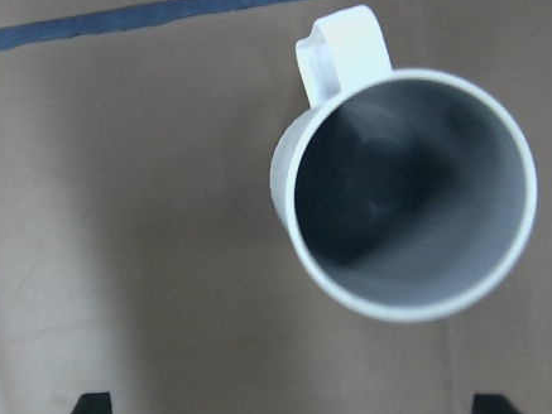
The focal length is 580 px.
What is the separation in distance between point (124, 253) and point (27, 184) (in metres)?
0.06

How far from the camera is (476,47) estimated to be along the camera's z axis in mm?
302

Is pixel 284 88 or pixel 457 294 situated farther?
pixel 284 88

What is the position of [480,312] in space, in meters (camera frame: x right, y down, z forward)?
(0.111, 0.057, 0.325)

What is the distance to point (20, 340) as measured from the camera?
304mm

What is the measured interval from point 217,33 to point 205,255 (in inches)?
4.46

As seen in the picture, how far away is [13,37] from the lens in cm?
28.0

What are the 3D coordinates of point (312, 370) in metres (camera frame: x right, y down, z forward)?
(0.020, 0.090, 0.322)

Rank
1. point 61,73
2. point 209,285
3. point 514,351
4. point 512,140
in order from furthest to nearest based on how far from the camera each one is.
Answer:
point 514,351 > point 209,285 > point 61,73 > point 512,140

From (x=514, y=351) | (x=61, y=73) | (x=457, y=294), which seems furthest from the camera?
(x=514, y=351)

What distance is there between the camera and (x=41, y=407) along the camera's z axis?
0.31 metres

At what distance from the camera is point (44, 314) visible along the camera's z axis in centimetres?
30.4

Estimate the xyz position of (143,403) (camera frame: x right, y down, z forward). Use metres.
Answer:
(-0.073, 0.109, 0.317)

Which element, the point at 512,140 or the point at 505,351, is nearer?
the point at 512,140

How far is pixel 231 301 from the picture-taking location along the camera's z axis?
12.30 inches

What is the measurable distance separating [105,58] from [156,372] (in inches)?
6.64

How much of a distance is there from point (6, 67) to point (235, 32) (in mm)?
115

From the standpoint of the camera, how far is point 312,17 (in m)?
0.29

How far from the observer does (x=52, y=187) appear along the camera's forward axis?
29.3 centimetres

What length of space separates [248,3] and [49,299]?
18.4 centimetres

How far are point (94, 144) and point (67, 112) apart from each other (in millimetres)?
20

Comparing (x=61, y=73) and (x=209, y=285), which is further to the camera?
(x=209, y=285)

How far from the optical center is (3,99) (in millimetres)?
284
